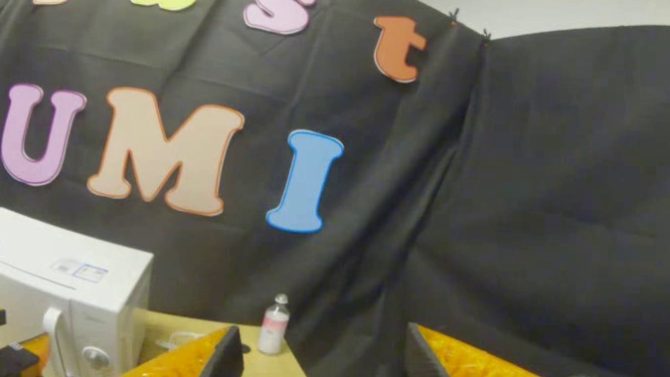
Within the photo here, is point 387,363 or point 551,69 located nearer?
point 551,69

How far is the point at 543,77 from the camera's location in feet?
2.263

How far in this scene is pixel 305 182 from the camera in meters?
0.845

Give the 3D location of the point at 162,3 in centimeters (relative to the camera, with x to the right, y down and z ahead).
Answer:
(-48.8, -61.4, 65.9)

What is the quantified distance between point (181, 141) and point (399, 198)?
64.0cm

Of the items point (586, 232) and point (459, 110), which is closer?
point (586, 232)

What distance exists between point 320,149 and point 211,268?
1.537 feet

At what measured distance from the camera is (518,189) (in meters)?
0.689

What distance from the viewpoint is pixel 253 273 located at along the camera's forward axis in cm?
82.9

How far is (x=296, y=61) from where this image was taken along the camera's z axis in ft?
2.667

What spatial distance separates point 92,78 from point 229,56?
1.287 ft

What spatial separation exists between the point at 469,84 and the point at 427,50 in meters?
0.188

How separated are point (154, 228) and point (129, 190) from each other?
0.423 feet

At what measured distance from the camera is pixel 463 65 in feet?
3.061

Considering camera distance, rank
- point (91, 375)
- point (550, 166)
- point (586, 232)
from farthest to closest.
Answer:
point (550, 166)
point (586, 232)
point (91, 375)

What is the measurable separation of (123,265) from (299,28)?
822 millimetres

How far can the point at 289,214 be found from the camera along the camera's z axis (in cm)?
84.1

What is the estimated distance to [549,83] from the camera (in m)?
0.669

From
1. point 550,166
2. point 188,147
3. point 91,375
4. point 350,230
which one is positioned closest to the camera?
point 91,375

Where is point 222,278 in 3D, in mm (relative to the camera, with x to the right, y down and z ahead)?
(-305, 275, 786)

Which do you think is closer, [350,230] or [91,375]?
[91,375]

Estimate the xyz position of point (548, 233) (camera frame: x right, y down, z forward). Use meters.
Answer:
(0.479, 0.109, 0.584)

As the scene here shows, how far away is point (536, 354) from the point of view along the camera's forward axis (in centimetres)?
49.2
